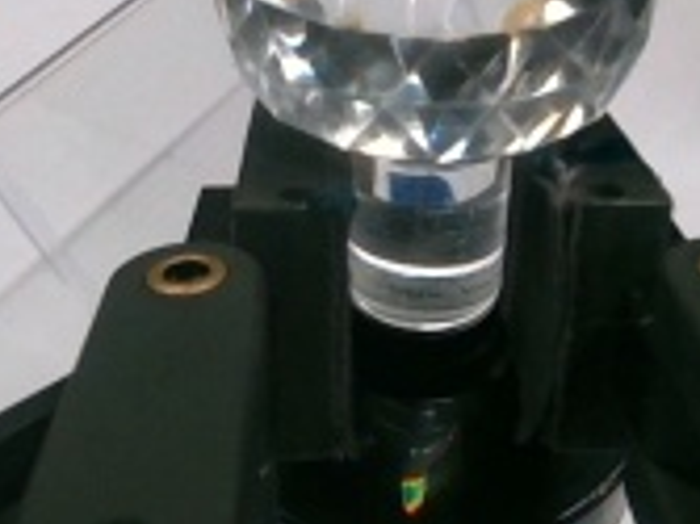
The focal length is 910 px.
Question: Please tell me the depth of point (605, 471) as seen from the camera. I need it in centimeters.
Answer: It's 10 centimeters away.

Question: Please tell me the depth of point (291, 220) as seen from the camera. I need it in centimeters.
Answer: It's 9 centimeters away.

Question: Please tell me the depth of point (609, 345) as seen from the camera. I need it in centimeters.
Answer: It's 9 centimeters away.

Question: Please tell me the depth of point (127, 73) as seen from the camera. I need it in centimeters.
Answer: It's 23 centimeters away.

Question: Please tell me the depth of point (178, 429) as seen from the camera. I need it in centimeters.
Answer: It's 6 centimeters away.

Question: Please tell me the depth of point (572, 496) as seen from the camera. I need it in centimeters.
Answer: It's 10 centimeters away.

